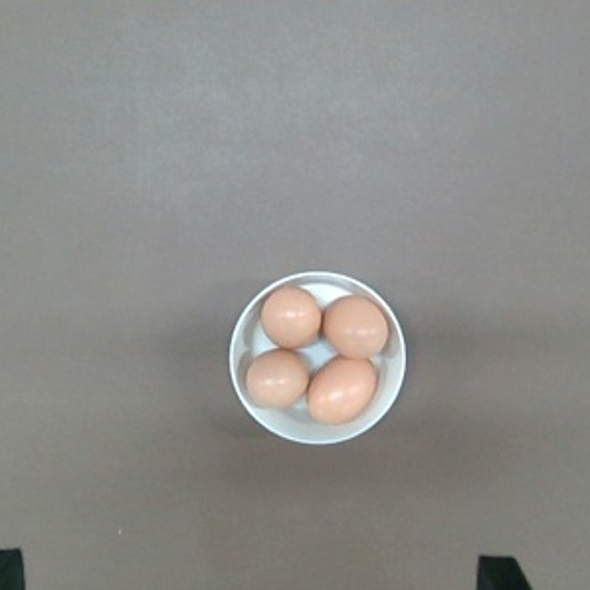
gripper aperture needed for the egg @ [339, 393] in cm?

My estimate is 4.5 centimeters.

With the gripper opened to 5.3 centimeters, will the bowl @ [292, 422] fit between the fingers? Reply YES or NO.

NO

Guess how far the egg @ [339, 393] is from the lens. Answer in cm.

51.9 centimeters or so.

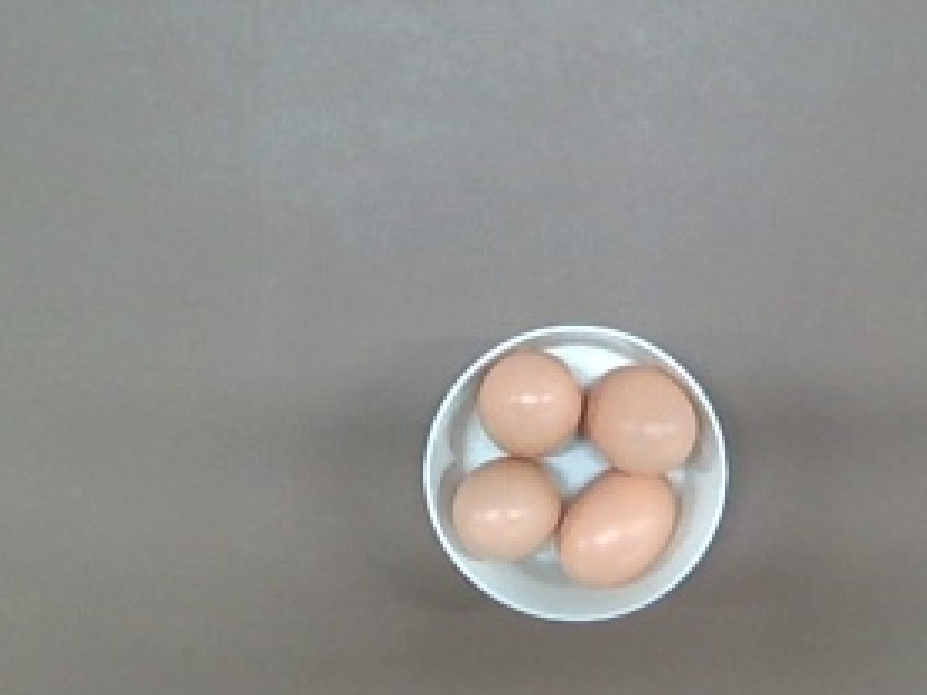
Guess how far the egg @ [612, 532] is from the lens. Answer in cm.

51.1 centimeters or so.

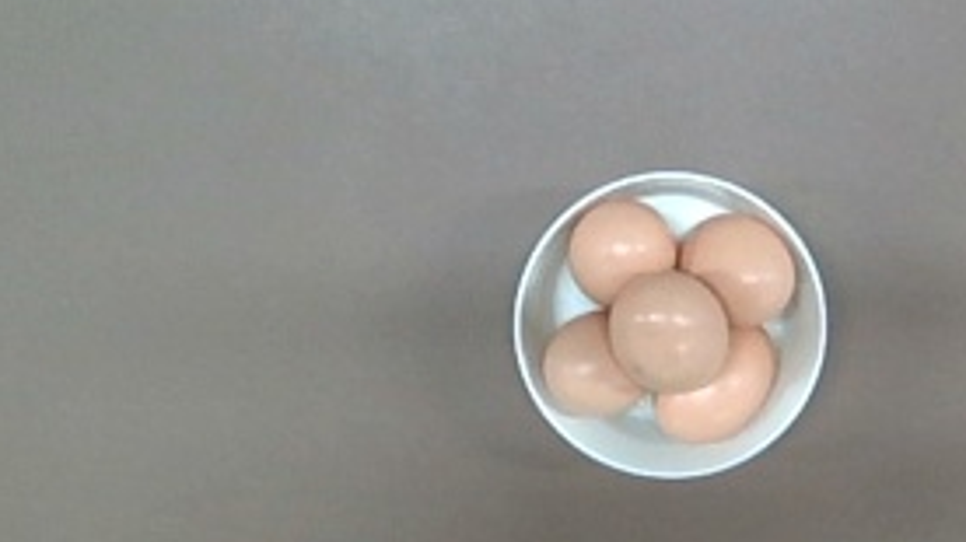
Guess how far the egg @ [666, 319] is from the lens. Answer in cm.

49.5 centimeters or so.

